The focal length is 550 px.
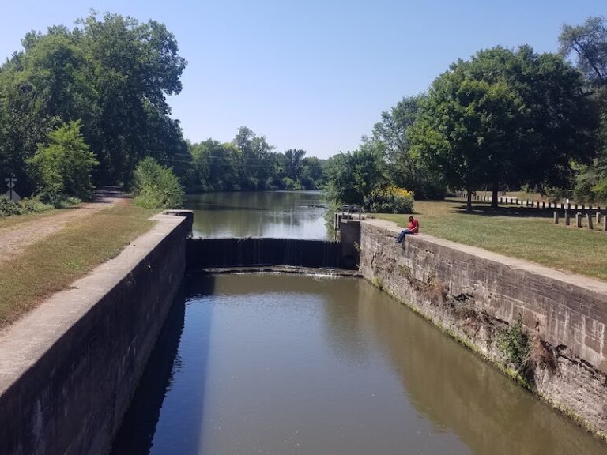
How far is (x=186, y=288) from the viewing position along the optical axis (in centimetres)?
2029

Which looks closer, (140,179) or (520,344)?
(520,344)

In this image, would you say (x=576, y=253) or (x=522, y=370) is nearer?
(x=522, y=370)

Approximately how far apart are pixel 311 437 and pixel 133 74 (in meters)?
42.9

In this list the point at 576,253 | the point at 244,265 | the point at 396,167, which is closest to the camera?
the point at 576,253

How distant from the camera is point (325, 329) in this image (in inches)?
615

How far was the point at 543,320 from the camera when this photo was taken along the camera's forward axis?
1082 centimetres

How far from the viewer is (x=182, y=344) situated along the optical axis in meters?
13.9

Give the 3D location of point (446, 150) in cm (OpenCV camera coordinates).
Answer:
(777, -422, 3067)

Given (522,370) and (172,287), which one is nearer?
(522,370)

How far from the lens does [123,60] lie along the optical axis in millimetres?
45354

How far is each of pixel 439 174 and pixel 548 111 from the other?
7.71 metres

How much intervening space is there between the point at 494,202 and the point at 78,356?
31471 millimetres

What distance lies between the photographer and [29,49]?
54.9m

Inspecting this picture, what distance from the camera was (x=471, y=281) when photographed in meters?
13.8

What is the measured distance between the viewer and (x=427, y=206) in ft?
125

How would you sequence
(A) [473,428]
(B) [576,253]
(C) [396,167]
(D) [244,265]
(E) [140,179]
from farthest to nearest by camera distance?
(C) [396,167]
(E) [140,179]
(D) [244,265]
(B) [576,253]
(A) [473,428]

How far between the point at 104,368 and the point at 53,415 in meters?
2.32

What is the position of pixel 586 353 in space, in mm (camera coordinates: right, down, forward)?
(4730, 2111, 9532)

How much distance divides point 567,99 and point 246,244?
2199cm

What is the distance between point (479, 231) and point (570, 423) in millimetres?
11312

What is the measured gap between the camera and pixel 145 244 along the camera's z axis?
1479 centimetres

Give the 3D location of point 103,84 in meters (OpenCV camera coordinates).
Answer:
(-16.04, -11.53, 43.39)
